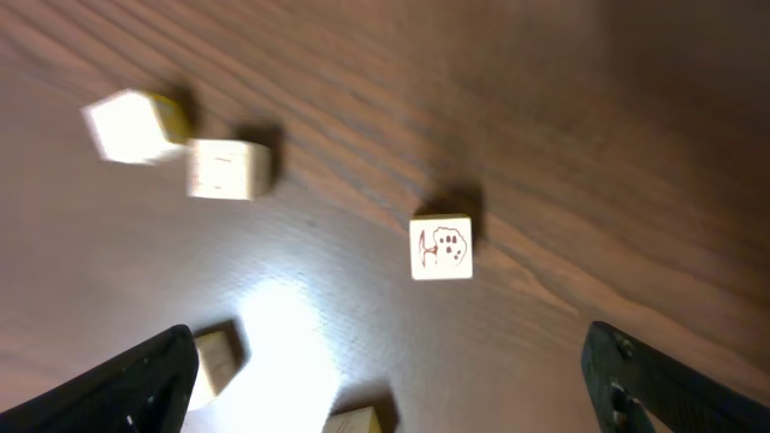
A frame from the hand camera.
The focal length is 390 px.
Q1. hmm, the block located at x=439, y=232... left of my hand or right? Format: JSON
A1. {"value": "right"}

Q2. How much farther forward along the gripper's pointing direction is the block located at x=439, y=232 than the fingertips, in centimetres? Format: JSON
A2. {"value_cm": 10.6}

